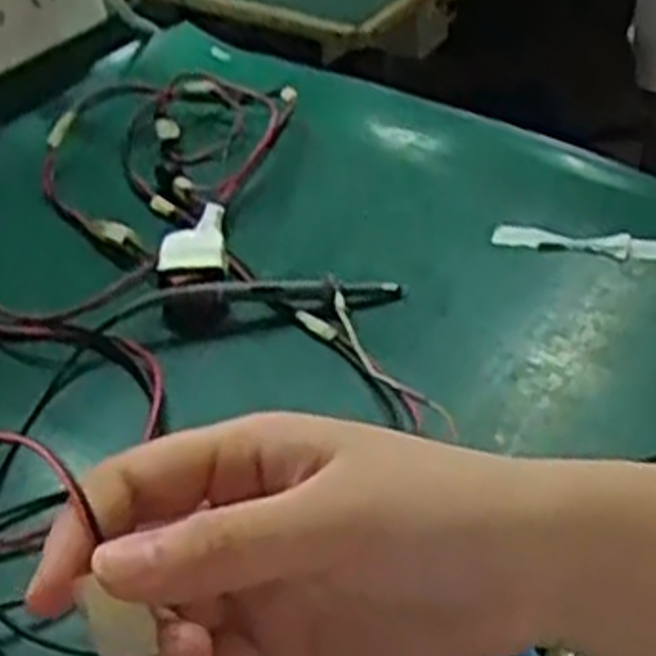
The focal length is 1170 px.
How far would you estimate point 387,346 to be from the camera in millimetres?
537

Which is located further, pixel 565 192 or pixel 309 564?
pixel 565 192

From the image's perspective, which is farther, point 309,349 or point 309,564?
point 309,349

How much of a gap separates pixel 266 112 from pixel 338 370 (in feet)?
0.632

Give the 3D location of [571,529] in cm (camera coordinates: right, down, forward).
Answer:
(6.2, 5.2, 29.3)

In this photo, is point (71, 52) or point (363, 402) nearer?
point (363, 402)

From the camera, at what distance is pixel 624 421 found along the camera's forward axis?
495 mm

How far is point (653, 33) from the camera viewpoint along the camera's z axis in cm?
94.4

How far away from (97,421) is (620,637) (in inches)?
11.00

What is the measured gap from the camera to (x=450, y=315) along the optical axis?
0.531 m

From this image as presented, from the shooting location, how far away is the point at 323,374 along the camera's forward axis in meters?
0.531

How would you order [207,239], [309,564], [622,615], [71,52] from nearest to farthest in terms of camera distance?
1. [309,564]
2. [622,615]
3. [207,239]
4. [71,52]

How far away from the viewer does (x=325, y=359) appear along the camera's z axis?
53.3cm

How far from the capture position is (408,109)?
66.4cm

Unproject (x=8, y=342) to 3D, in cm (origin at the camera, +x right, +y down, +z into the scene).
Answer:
(-14.5, 0.7, 54.8)

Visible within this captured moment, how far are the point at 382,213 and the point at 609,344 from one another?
14.7 cm

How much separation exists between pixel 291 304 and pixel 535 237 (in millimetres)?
127

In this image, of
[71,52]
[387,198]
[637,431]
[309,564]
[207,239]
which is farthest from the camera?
[71,52]

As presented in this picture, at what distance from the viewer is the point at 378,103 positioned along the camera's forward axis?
0.672m

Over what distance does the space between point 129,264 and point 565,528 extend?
346mm

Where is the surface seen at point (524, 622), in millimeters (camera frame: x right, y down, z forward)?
(52, 78, 303)

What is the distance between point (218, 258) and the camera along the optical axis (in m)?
0.545

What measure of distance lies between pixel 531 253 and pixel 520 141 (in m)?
0.076
